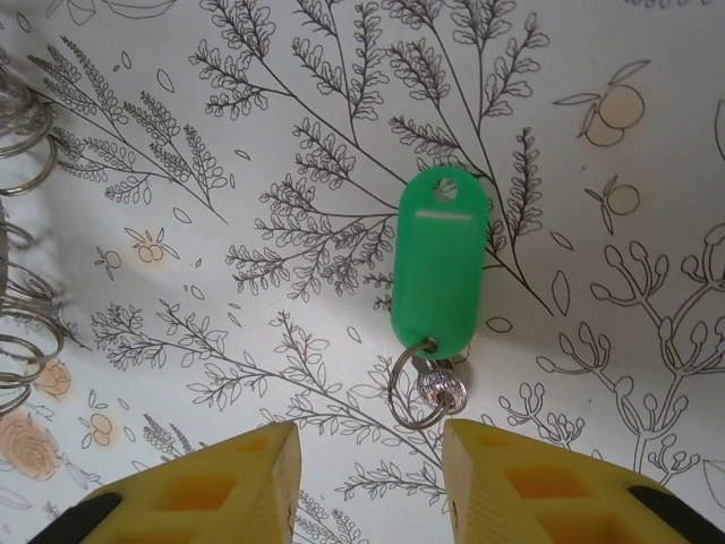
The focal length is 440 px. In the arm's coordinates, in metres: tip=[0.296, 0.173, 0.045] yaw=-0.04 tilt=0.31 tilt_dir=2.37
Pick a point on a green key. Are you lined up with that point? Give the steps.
Green key: at (440, 263)
Going straight down, the gripper lands at: (397, 370)
Error right in the image ≈ 0.012 m
Error up in the image ≈ 0.033 m
Image right, in the arm's axes = (cos(yaw), sin(yaw)) = (cos(-0.04), sin(-0.04)) = (0.999, -0.040)
Image up, in the arm's axes = (-sin(yaw), cos(yaw)) = (0.040, 0.999)
Move = error right × image right + error up × image up = 0.012 × (0.999, -0.040) + 0.033 × (0.040, 0.999) = (0.013, 0.032) m
Goal = tip + move = (0.296, 0.173) + (0.013, 0.032) = (0.309, 0.205) m
Distance to move = √(0.013² + 0.032²) = 0.035 m
Lined up (within 0.02 m)? 0.035 ≥ 0.02, so no
